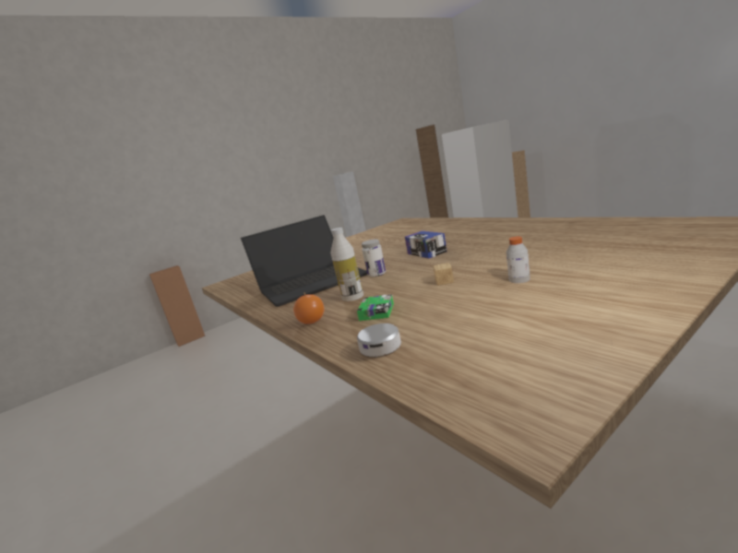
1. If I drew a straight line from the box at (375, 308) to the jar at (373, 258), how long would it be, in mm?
333mm
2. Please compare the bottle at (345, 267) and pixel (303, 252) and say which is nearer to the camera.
the bottle at (345, 267)
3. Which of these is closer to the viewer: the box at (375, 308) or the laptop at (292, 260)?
the box
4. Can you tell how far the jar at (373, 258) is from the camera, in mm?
1224mm
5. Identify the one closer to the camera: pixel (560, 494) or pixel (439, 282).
pixel (560, 494)
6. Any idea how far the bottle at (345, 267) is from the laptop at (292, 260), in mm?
412mm
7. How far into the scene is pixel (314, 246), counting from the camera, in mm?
1448mm
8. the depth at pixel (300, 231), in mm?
1442mm
